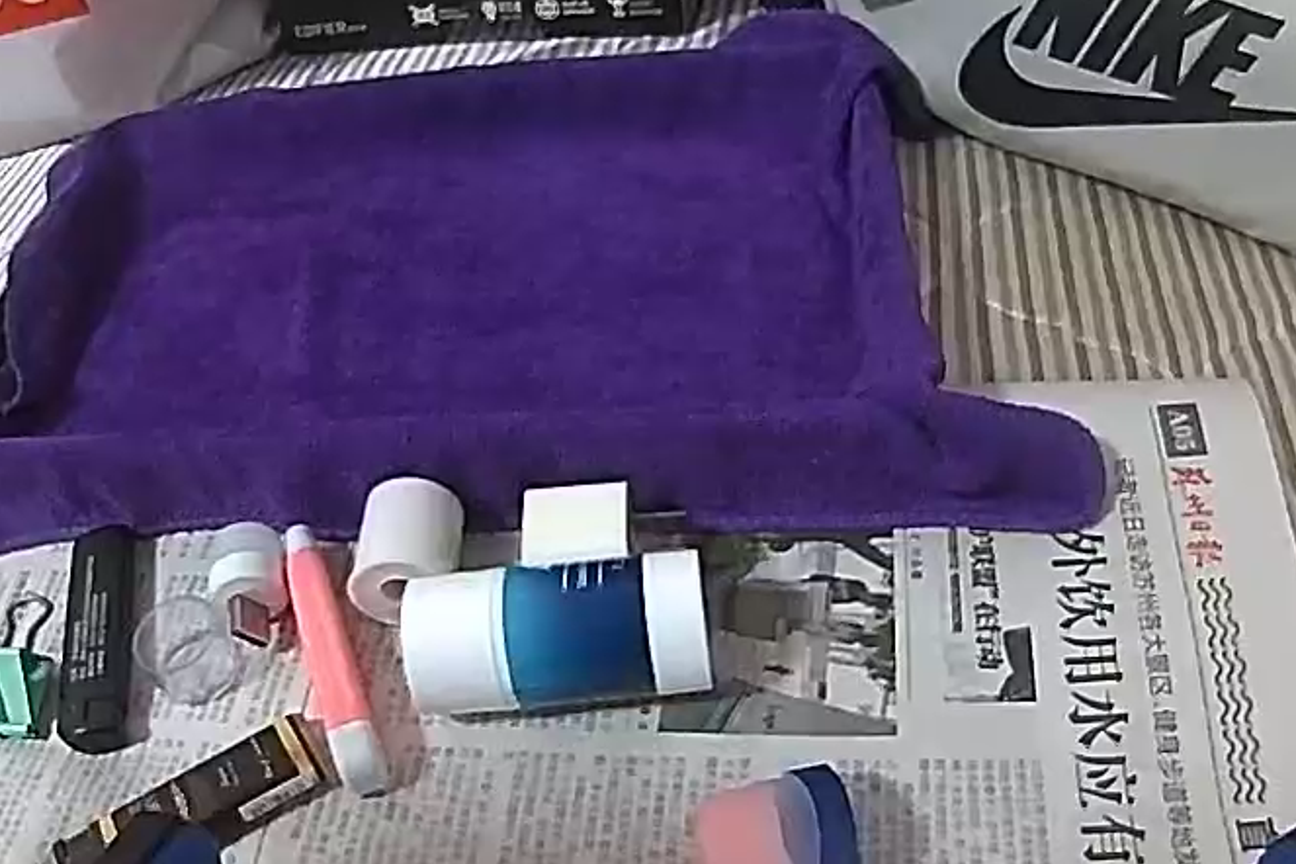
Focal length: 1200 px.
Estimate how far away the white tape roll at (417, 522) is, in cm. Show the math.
True span ≈ 4.1 cm
Edges: (386, 625), (425, 479)
Span in the image = √((425 - 386)² + (625 - 479)²) = 151 px
Distance = focal length · true span / span in the image = 1200 · 4.1 / 151 = 32.6 cm
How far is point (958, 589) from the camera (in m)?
0.32
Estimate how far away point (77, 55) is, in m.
0.49
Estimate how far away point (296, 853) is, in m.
0.28
